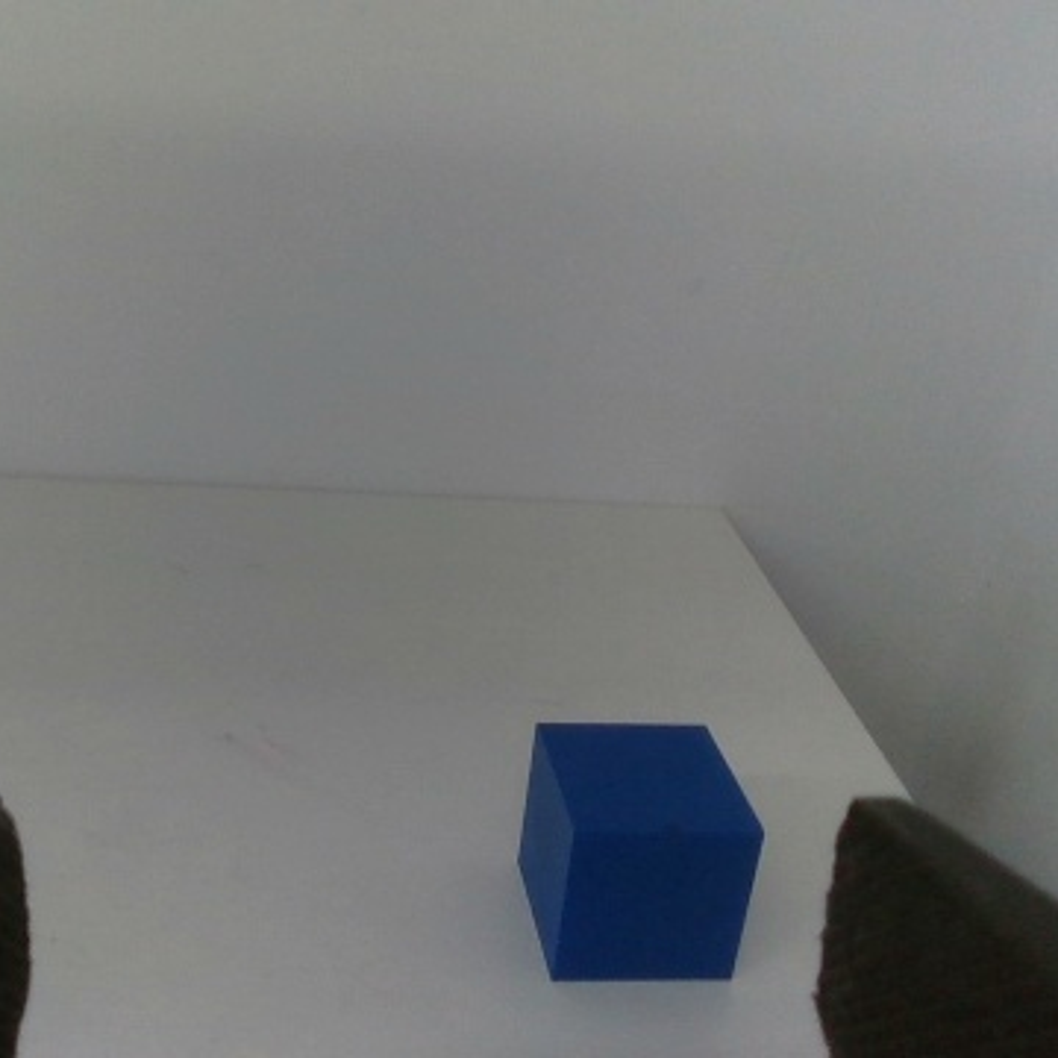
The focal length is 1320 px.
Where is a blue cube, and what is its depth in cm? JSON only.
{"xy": [642, 833], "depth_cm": 33.1}
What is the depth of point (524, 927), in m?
0.375
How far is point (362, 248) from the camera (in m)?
0.608
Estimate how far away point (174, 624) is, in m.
0.529
